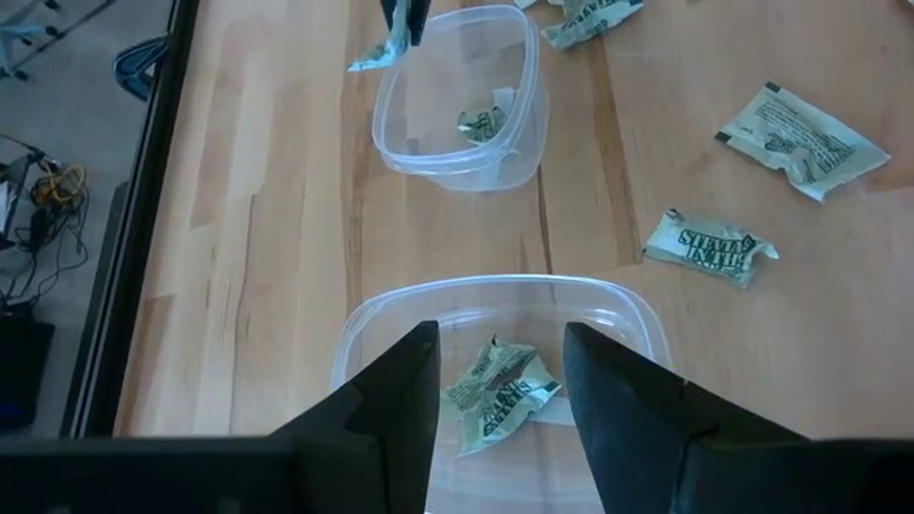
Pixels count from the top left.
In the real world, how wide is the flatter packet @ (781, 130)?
About 1.2 inches
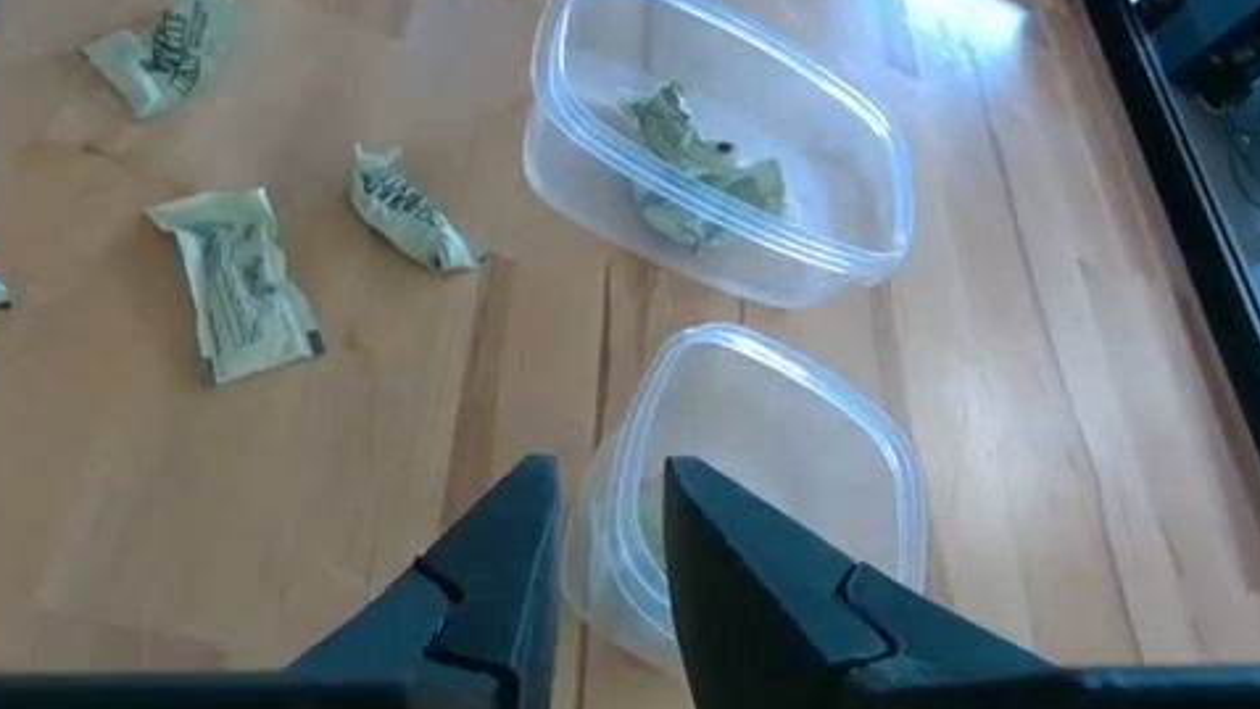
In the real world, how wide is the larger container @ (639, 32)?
About 5.7 inches
